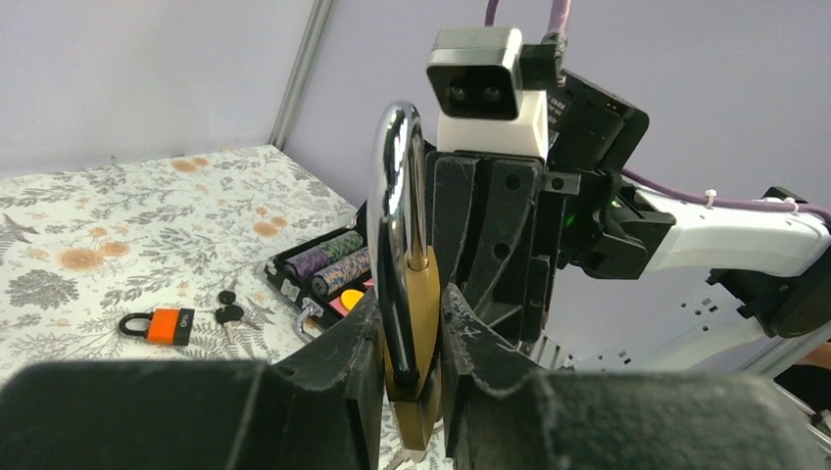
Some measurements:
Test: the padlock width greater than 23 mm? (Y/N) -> Y.
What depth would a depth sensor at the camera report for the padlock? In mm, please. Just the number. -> 479
